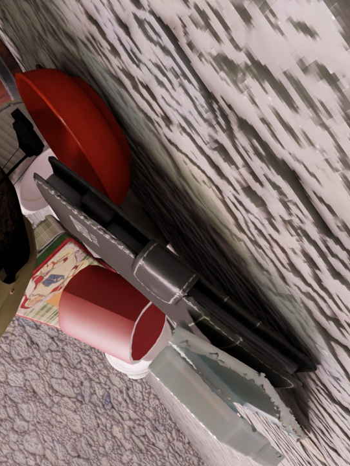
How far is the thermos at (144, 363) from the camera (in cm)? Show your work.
Opposite edges: (108, 363), (170, 328)
Actual span across the line of sight ≈ 10.7 cm
Span in pixels = sqrt((170 - 108)^2 + (363 - 328)^2) = 71 px
Focal length ≈ 590 px
Distance = focal length * actual span / span in pixels = 590 * 10.7 / 71 = 88.9 cm
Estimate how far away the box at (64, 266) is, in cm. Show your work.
Opposite edges: (80, 243), (16, 315)
Actual span across the line of sight ≈ 11.6 cm
Span in pixels = sqrt((80 - 16)^2 + (315 - 243)^2) = 96 px
Distance = focal length * actual span / span in pixels = 590 * 11.6 / 96 = 71.3 cm
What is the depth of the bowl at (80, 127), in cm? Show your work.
Opposite edges: (36, 68), (122, 203)
Actual span across the line of sight ≈ 11.6 cm
Span in pixels = sqrt((122 - 36)^2 + (203 - 68)^2) = 160 px
Distance = focal length * actual span / span in pixels = 590 * 11.6 / 160 = 42.8 cm
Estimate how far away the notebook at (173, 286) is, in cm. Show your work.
Opposite edges: (36, 178), (298, 386)
Actual span across the line of sight ≈ 24.2 cm
Span in pixels = sqrt((298 - 36)^2 + (386 - 178)^2) = 335 px
Distance = focal length * actual span / span in pixels = 590 * 24.2 / 335 = 42.6 cm
